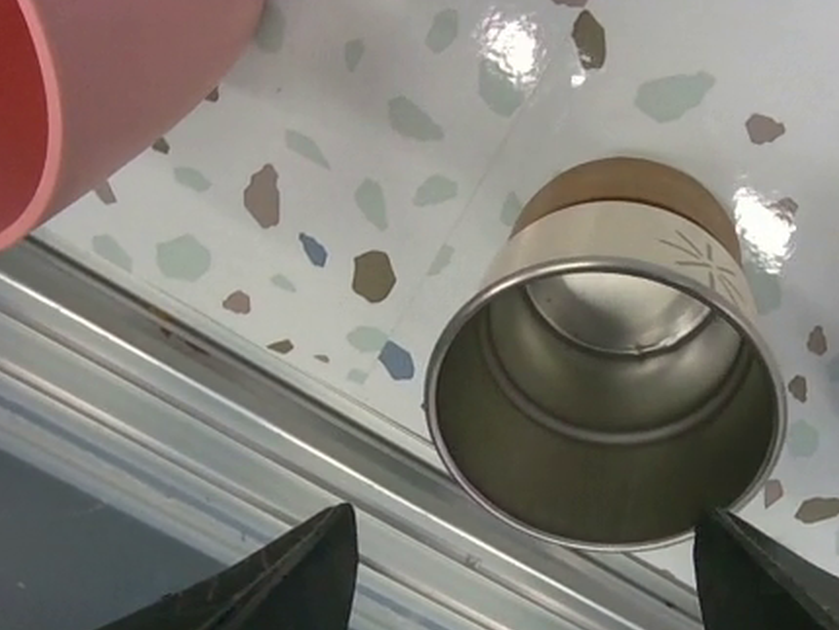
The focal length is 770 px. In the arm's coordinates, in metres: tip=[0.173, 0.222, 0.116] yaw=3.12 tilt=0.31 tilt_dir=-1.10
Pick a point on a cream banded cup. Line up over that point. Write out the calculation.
Cream banded cup: at (605, 385)
Going straight down, the gripper lands at: (580, 292)
Error right in the picture ≈ 0.010 m
Error up in the picture ≈ -0.021 m
Picture right, in the arm's axes = (cos(yaw), sin(yaw)) = (cos(3.12), sin(3.12)) = (-1.000, 0.022)
Picture up, in the arm's axes = (-sin(yaw), cos(yaw)) = (-0.022, -1.000)
Move = error right × picture right + error up × picture up = 0.010 × (-1.000, 0.022) + (-0.021) × (-0.022, -1.000) = (-0.010, 0.021) m
New position = tip + move = (0.173, 0.222) + (-0.010, 0.021) = (0.163, 0.243) m
Length of the move = √((-0.010)² + 0.021²) = 0.023 m
Already lined up (within 0.02 m)? 0.023 ≥ 0.02, so no
